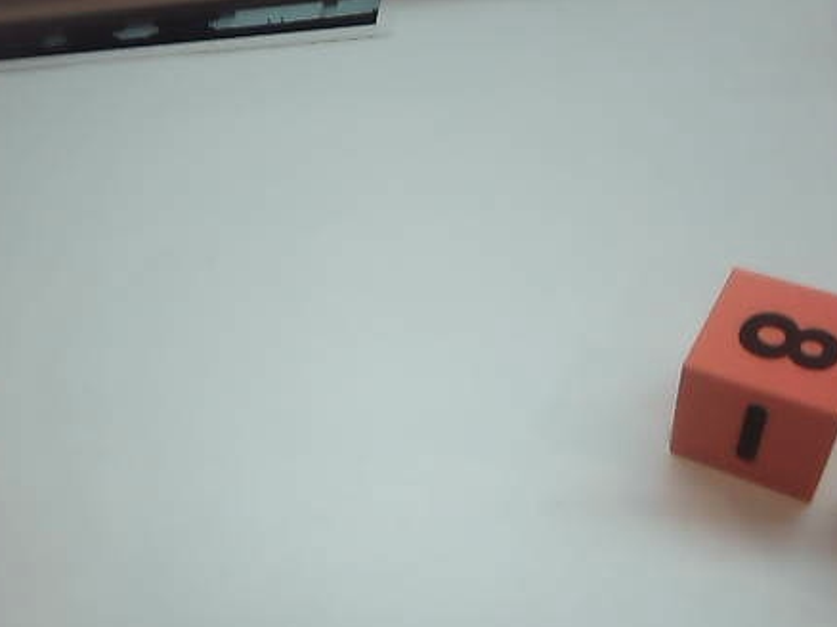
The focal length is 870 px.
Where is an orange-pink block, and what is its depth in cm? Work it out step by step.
Location: (776, 358)
Edges: (733, 473), (803, 286)
Size in the image = sqrt((803 - 733)**2 + (473 - 286)**2) = 200 px
Real size ~ 7.0 cm
Depth = focal length * real size / size in the image = 870 * 7.0 / 200 = 30.4 cm
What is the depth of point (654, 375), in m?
0.35
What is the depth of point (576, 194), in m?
0.43
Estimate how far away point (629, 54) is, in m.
0.50
